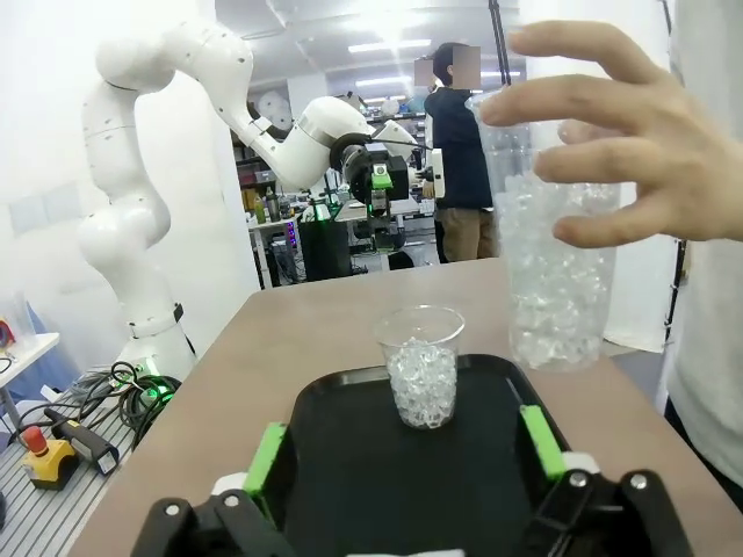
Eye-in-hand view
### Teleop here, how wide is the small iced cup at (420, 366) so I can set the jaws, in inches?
about 2.6 inches

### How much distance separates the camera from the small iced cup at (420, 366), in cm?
about 37.9 centimeters

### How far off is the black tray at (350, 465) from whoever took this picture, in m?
about 0.362 meters

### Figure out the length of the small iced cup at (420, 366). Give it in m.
about 0.122 meters

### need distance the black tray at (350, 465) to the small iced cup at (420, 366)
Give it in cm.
about 11.2 centimeters

